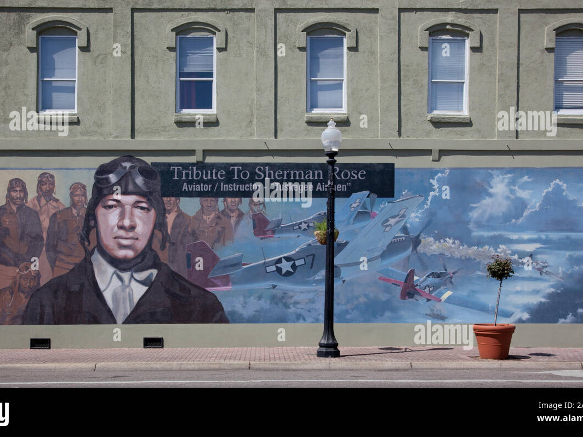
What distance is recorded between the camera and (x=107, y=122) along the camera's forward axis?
54.1 feet

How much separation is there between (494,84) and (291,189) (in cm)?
517

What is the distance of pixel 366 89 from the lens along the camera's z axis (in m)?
16.6

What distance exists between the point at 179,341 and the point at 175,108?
525 cm

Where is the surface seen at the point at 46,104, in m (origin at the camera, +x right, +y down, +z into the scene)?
(-5.58, -2.59, 16.65)

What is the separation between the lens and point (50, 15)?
16464 millimetres

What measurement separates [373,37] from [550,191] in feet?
17.4

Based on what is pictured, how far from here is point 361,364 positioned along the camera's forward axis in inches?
541

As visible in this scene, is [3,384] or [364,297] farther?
[364,297]

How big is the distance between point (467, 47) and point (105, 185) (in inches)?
345

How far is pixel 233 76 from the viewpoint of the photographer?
16.5 m

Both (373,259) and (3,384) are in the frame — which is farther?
(373,259)

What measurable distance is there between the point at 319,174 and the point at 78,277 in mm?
5856

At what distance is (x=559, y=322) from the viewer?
16437mm

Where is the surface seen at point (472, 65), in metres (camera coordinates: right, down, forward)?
(4.09, -3.45, 16.66)

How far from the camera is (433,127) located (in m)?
16.6

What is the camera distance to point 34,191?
16350 mm

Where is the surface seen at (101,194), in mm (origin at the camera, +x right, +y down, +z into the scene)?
(-4248, -533, 16385)

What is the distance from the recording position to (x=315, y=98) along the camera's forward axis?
1677 centimetres

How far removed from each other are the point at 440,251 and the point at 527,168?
2714mm
